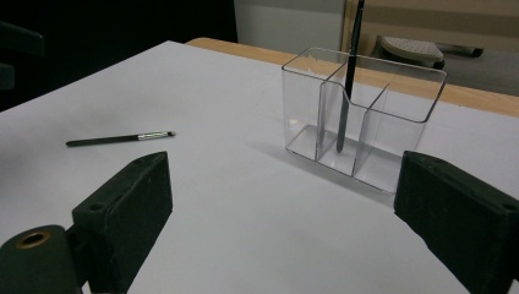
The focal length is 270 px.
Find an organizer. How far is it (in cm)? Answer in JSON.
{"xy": [397, 88], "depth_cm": 24.7}
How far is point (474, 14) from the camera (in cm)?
107.5
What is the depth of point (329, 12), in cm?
138.4
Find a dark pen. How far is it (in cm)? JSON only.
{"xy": [355, 34], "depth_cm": 24.3}
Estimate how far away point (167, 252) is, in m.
0.225
